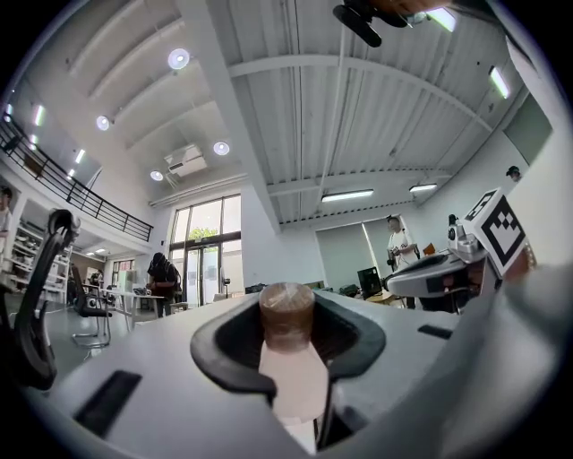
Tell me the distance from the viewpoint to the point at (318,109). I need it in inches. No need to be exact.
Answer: It's about 54 inches away.
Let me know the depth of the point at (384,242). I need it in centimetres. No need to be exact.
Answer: Its depth is about 420 centimetres.
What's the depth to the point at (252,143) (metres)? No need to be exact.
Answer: It's about 1.63 metres away.
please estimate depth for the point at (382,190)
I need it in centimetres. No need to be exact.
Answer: About 345 centimetres from the camera.
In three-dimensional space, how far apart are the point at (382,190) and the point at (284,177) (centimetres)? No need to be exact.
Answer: Straight line: 307 centimetres.
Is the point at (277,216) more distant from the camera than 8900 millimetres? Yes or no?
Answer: No
